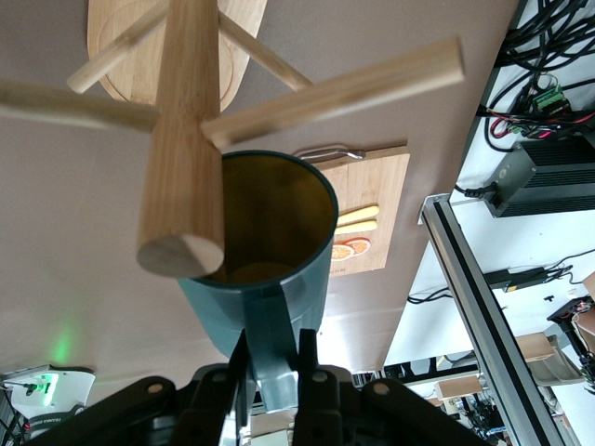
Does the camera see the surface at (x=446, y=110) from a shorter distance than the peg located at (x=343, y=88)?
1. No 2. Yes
1. No
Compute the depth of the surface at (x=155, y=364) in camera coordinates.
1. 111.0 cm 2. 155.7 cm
1. 111.0 cm
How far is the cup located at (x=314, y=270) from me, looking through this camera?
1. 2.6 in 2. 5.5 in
2. 5.5 in
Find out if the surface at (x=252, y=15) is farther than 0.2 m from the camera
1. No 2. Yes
2. Yes
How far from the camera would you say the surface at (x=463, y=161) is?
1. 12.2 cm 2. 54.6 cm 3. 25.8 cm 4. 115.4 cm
2. 54.6 cm
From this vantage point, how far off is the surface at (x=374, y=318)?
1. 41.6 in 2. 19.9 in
1. 41.6 in
